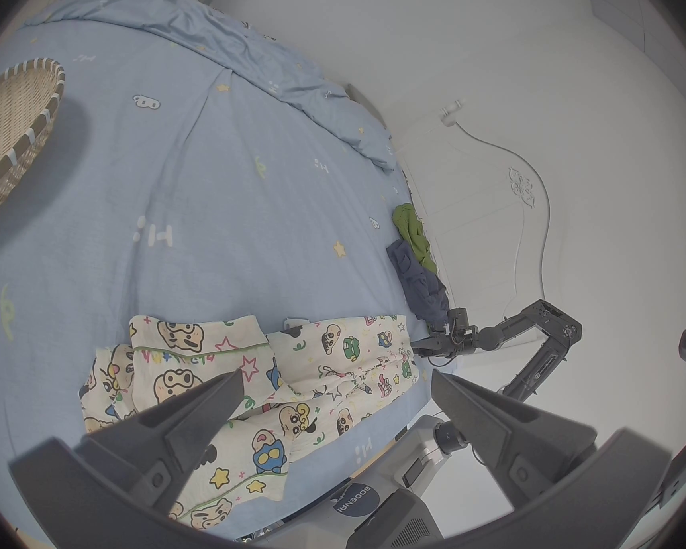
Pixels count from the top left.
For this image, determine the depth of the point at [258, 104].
0.387 m.
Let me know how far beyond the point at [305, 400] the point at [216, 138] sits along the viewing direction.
0.045 m.
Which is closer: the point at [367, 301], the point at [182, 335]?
The point at [182, 335].
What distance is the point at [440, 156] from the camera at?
1.042 m.
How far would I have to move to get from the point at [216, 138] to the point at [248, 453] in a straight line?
0.450 m.
